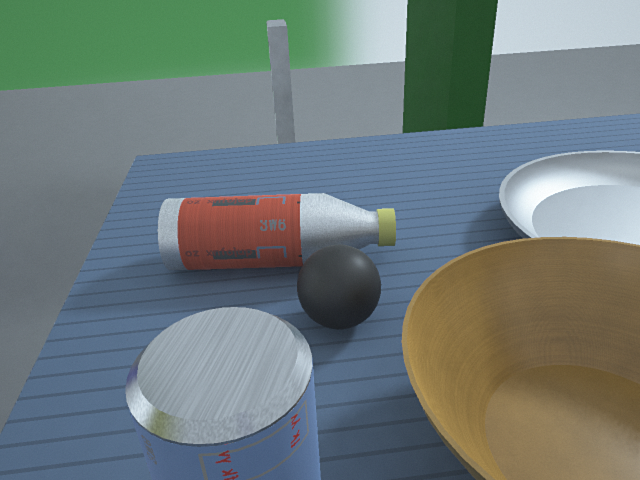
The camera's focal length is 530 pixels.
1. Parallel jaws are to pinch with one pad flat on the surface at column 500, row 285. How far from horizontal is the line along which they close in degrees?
33°
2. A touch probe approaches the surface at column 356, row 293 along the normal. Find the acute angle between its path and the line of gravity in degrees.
66°
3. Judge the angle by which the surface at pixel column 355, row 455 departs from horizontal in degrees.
0°
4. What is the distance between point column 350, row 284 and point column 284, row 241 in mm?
86 mm
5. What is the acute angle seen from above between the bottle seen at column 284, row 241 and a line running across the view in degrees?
1°
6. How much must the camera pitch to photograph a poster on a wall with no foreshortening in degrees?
31°
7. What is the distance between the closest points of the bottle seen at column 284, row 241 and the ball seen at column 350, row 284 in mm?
21 mm
